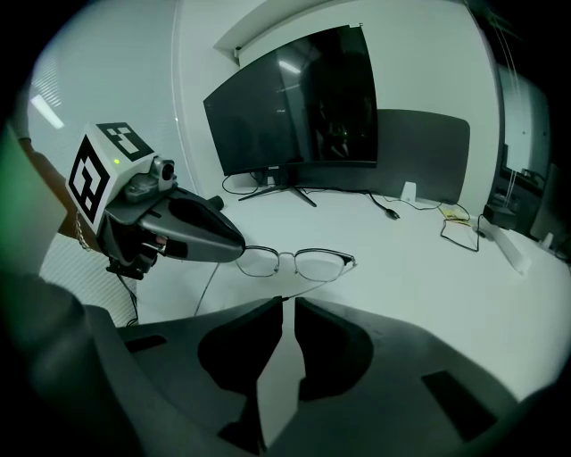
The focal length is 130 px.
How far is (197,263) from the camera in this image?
0.237 m

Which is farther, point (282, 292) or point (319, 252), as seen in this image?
point (319, 252)

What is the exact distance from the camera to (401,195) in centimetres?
33.1

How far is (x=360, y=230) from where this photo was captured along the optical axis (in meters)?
0.250

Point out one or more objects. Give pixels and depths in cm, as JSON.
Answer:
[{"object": "curved monitor", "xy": [303, 106], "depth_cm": 28.3}]

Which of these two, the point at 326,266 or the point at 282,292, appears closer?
the point at 282,292

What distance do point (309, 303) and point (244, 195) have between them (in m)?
0.582

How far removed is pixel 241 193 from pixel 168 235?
597mm

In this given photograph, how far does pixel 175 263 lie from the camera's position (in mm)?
246

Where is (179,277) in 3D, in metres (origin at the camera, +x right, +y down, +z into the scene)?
(-0.202, 0.088, 0.209)

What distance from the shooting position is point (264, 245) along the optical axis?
0.258m

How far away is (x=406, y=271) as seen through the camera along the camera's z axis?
149 millimetres

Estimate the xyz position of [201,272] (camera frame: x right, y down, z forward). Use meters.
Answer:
(-0.155, 0.077, 0.215)

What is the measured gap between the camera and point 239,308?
3.24 inches

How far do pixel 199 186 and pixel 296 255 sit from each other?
792 millimetres

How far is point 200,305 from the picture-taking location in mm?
157

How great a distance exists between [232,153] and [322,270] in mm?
573

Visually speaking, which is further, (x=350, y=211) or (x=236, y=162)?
(x=236, y=162)
